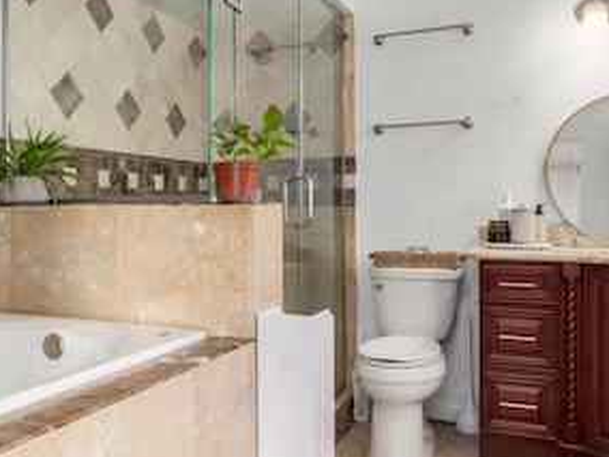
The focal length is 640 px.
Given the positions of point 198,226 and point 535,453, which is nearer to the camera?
point 198,226

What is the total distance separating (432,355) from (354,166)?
3.78 ft

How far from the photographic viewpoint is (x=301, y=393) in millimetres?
1777

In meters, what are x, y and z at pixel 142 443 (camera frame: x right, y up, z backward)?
(-0.33, -0.43, -1.30)

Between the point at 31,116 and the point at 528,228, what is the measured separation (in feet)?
7.17

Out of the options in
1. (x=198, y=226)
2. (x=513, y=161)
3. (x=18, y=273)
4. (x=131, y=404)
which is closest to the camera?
(x=131, y=404)

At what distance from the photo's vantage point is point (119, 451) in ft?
4.06

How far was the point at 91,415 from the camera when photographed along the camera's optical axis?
3.82 ft

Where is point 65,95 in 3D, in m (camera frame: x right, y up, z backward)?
(-0.95, 0.53, -2.45)

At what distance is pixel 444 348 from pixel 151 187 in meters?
1.64

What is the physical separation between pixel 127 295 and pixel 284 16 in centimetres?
147

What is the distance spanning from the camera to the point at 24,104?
2396 millimetres

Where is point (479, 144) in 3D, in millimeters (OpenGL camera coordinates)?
(848, 417, -3163)

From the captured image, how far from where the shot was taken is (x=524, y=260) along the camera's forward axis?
262 centimetres

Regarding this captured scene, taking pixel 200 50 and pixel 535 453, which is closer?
pixel 200 50

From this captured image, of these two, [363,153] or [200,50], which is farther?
[363,153]

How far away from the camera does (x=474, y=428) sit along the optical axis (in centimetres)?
314

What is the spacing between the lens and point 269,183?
2.65 metres

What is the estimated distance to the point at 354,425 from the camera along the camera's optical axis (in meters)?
3.20

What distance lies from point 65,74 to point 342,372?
1.95 m

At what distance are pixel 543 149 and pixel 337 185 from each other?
100 centimetres

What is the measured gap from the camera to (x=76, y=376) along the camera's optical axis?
51.5 inches

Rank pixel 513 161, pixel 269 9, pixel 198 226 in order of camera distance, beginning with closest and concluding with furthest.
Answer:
pixel 198 226
pixel 269 9
pixel 513 161
